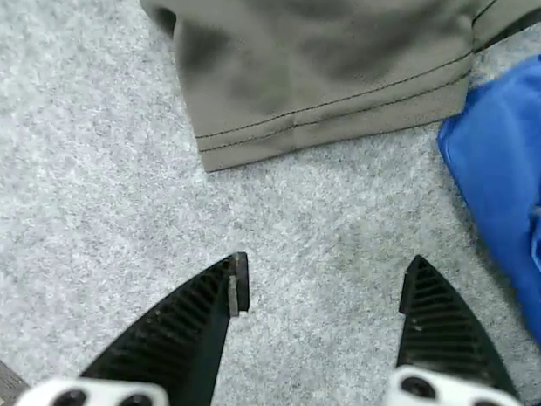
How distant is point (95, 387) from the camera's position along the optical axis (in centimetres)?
7.3

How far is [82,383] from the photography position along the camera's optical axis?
7.4cm

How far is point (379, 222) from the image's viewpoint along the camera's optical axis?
0.682 feet

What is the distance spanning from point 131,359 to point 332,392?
0.169 m

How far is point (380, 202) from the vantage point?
206mm

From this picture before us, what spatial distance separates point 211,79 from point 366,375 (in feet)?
0.579

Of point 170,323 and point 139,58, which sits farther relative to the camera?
point 139,58

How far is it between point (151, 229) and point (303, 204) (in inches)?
3.18

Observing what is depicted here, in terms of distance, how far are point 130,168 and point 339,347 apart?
0.148 m

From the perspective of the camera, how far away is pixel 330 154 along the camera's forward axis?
0.657 feet

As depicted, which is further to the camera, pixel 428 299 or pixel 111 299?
pixel 111 299

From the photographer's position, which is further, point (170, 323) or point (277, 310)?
point (277, 310)

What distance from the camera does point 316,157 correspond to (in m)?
0.201

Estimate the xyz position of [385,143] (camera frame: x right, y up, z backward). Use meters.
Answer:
(0.058, 0.030, -0.200)

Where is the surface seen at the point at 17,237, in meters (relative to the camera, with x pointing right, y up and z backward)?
(-0.134, -0.018, -0.208)

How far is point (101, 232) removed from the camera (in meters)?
0.208

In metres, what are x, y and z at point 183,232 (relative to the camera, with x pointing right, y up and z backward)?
(-0.046, -0.016, -0.209)

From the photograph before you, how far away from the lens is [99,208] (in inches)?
8.08

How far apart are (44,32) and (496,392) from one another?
0.221m

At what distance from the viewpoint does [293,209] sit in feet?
0.677

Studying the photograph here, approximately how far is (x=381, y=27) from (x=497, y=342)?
18.2 centimetres
